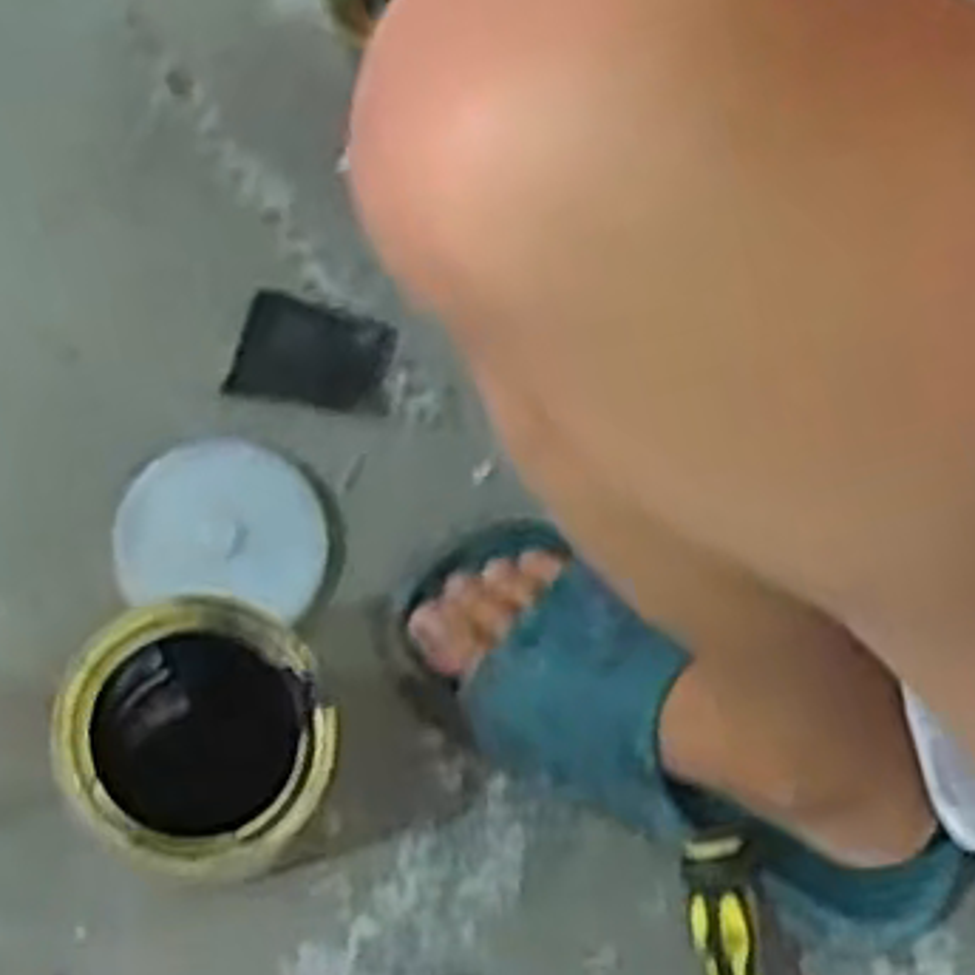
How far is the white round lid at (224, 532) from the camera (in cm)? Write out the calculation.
Edges: (111, 532), (334, 532)
True size ≈ 10.3 cm
Size in the image = 334 − 111 = 223 px
Focal length ≈ 1610 px
Depth = focal length × true size ÷ size in the image = 1610 × 10.3 ÷ 223 = 74.4 cm
